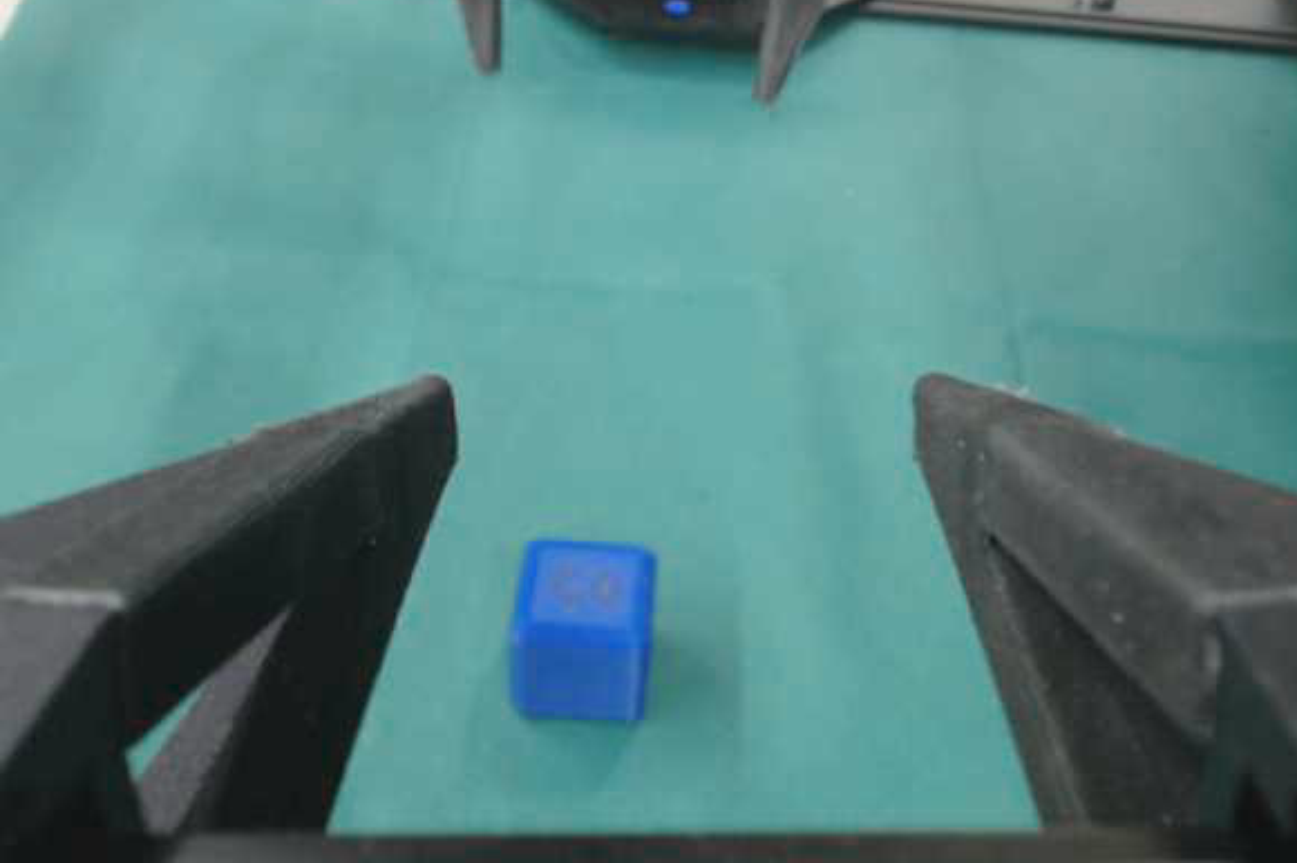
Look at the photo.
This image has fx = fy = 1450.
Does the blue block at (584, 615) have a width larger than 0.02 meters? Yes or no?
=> yes
